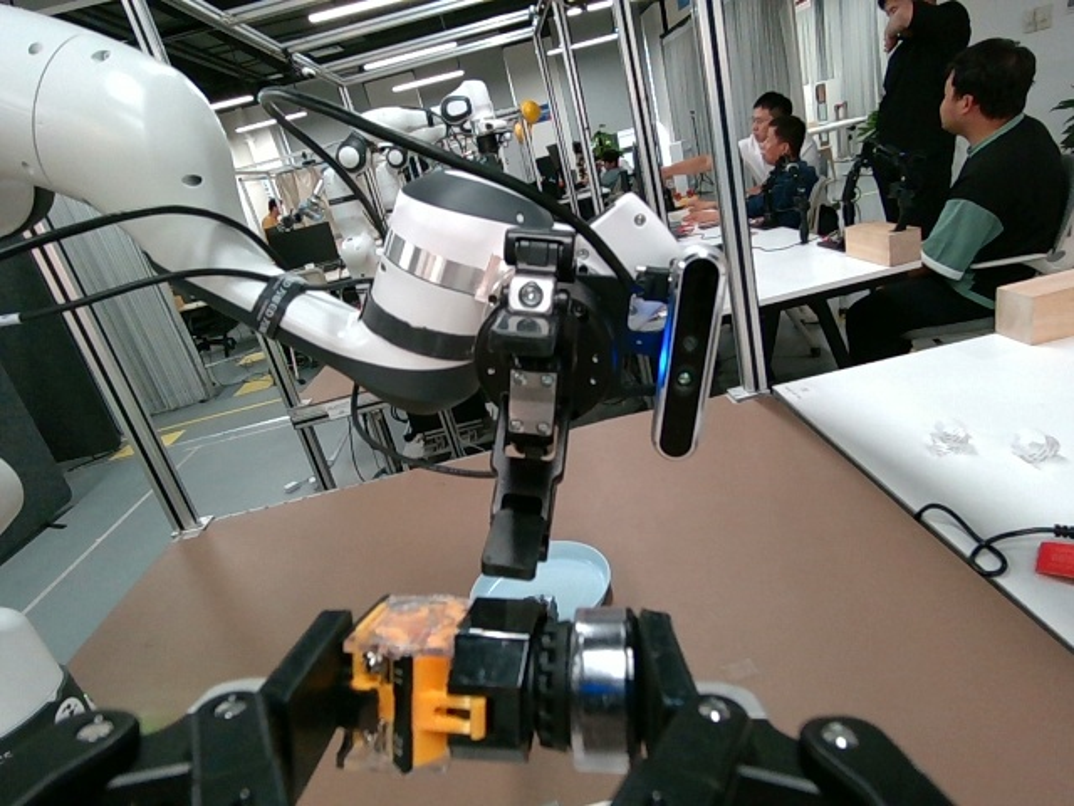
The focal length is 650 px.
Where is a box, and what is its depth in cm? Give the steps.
Location: (875, 242)
Endpoints: (846, 244), (920, 244)
Apparent size = 920 - 846 = 74 px
Actual size: about 22.3 cm
Distance = focal length * actual size / apparent size = 650 * 22.3 / 74 = 195.9 cm
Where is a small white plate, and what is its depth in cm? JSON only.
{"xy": [573, 578], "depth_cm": 84.8}
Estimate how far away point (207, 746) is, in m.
0.10
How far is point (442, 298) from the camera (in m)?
0.34
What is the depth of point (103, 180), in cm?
37.8
